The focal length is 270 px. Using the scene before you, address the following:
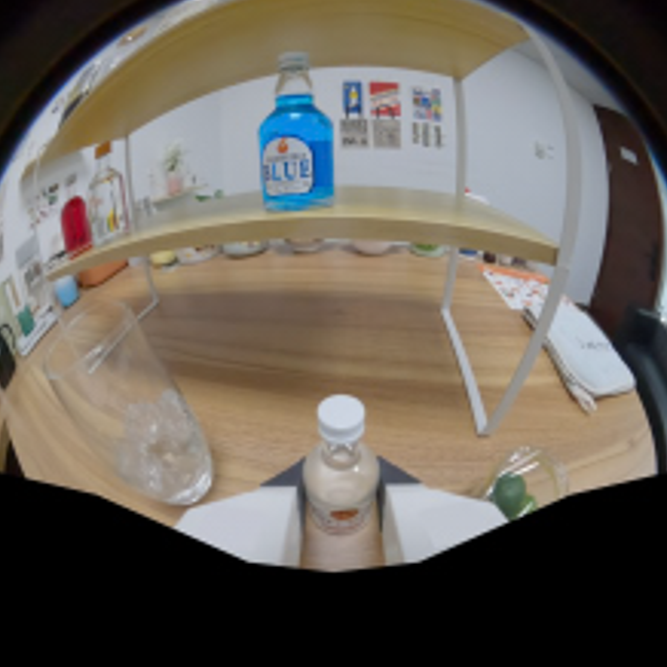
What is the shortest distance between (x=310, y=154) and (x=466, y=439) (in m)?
0.223

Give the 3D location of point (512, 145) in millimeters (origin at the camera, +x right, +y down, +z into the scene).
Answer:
(1329, -1398, 1221)

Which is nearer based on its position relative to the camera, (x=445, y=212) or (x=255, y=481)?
(x=445, y=212)

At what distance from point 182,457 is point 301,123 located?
0.181 m

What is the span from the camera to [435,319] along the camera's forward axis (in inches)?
12.96

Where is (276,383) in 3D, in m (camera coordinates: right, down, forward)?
(-0.054, 0.048, 0.247)

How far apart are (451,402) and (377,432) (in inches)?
2.96

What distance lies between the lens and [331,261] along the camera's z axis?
507 mm

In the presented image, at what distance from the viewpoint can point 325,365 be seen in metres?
0.266

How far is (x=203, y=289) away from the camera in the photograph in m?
0.433

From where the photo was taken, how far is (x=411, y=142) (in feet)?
4.628

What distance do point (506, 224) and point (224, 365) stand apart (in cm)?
27.8

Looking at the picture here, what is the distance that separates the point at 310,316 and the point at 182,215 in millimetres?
202

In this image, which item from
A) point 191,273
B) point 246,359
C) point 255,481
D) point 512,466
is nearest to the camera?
point 512,466

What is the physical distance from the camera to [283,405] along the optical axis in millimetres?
225

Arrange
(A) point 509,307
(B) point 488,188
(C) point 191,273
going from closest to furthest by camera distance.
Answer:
(A) point 509,307, (C) point 191,273, (B) point 488,188

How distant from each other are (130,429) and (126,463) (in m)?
0.026

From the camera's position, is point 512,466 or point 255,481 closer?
point 512,466

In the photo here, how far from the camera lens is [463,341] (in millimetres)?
290

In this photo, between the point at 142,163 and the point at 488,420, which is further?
the point at 142,163

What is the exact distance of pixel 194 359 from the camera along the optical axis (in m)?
0.277

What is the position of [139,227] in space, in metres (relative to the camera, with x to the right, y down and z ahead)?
(-0.188, -0.102, 0.191)

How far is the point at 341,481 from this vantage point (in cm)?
9.8
